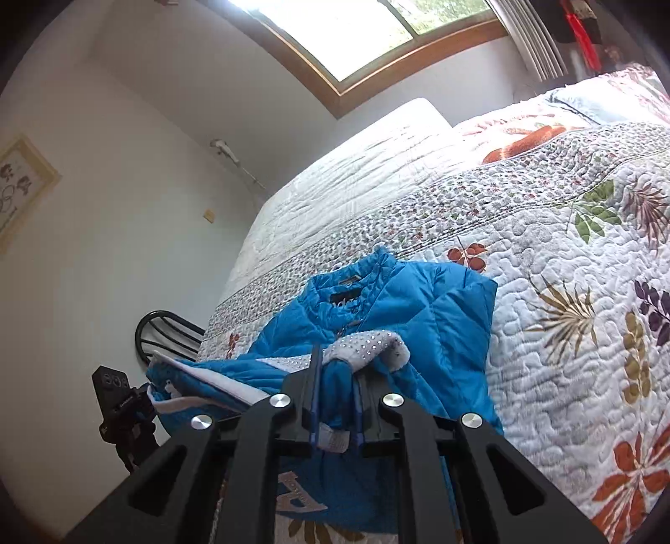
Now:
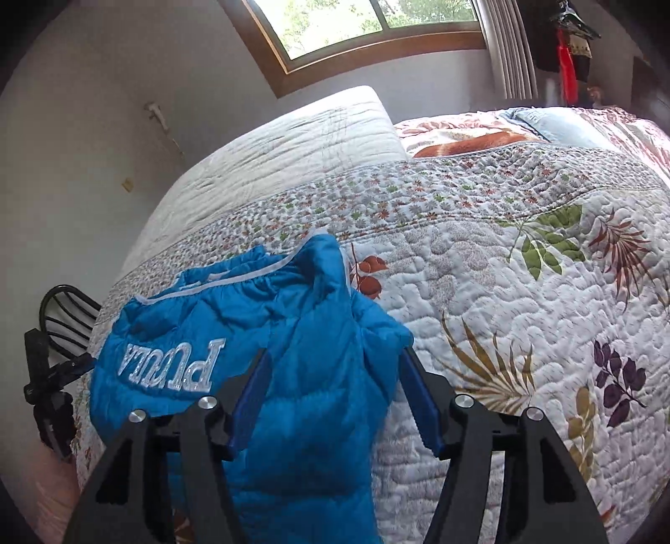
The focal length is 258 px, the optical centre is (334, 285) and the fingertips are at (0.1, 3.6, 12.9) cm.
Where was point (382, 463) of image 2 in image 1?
[505, 380]
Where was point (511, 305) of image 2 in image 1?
[571, 262]
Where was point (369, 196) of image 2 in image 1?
[461, 200]
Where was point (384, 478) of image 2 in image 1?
[508, 391]
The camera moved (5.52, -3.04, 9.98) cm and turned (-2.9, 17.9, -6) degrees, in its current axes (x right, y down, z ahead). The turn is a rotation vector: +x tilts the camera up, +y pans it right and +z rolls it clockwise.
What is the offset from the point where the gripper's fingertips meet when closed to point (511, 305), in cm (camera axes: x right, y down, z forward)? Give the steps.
Same point in image 1: (571, 262)
Lens distortion: too large to triangulate
Depth ≈ 17.7 cm
Right of the camera ≈ 14.6 cm
Down from the camera ≈ 1.7 cm
From the fingertips = (right, down, depth) - fingertips = (14.6, 1.7, 17.7) - (0.1, 3.6, 12.9) = (14.5, -1.9, 4.8) cm
Would closing now pinch that exact spot? no
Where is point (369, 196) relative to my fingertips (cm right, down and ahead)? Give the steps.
Same point in image 1: (461, 200)
Lens distortion: too large to triangulate
Depth ≈ 31.0 cm
Right of the camera ≈ 4.4 cm
Down from the camera ≈ -11.3 cm
From the fingertips = (right, down, depth) - fingertips = (4.4, -11.3, 31.0) - (0.1, 3.6, 12.9) = (4.3, -14.9, 18.1) cm
Would closing now pinch that exact spot? no
